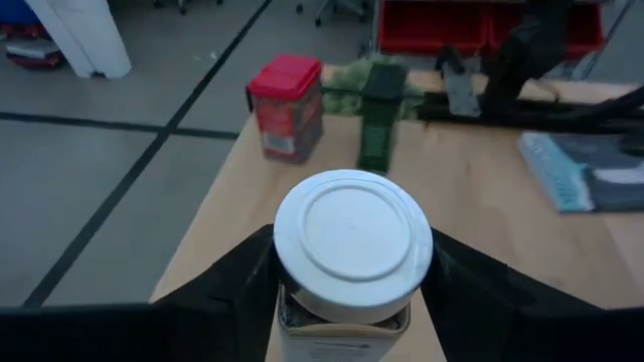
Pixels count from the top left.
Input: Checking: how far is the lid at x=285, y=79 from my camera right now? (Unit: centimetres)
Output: 27.3cm.
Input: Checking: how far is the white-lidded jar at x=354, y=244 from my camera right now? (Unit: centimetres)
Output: 8.7cm.
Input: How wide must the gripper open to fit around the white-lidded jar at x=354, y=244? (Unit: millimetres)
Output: 43mm.
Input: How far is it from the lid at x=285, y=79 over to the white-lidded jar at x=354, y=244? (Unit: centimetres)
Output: 21.7cm.
